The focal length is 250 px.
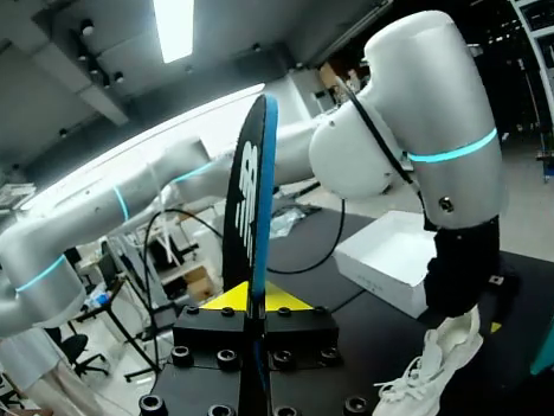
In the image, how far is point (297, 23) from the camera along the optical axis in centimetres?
393.2

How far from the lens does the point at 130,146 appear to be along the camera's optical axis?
13.718 ft

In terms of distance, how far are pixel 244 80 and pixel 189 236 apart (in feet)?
11.079

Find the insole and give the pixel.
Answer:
(250, 199)

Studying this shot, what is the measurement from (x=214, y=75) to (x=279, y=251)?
180.83 inches

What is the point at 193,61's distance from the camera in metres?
3.906

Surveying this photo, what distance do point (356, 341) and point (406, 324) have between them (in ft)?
0.415

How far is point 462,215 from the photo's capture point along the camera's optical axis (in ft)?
0.577

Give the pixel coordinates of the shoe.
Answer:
[427,378]

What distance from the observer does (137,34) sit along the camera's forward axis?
2319 mm

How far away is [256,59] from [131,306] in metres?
5.062

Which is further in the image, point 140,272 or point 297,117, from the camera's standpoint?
point 297,117

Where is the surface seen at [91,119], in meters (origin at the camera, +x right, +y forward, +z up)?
(-3.740, 3.839, 1.772)

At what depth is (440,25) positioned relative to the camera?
0.121 metres

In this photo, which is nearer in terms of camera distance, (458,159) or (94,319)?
(458,159)

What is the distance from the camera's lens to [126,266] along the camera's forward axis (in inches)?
71.00

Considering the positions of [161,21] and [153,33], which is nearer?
[161,21]

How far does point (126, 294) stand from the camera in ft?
6.447

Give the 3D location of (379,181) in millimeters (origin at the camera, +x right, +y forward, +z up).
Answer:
(104, 239, 25)
